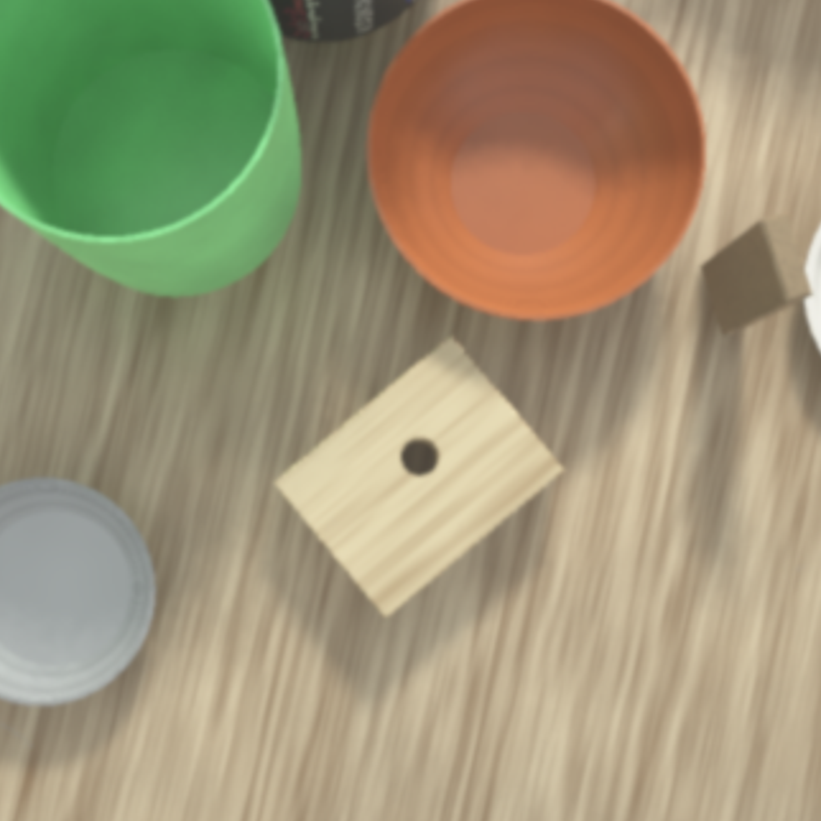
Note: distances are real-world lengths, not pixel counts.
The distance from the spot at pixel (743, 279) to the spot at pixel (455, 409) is 82 millimeters.
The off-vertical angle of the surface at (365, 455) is 90 deg.
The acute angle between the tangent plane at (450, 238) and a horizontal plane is 38 deg.
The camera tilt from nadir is 5 deg.
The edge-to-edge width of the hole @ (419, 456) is 11 millimeters.
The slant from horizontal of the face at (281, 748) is 0 deg.
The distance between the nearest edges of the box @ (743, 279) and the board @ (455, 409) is 62 millimeters.
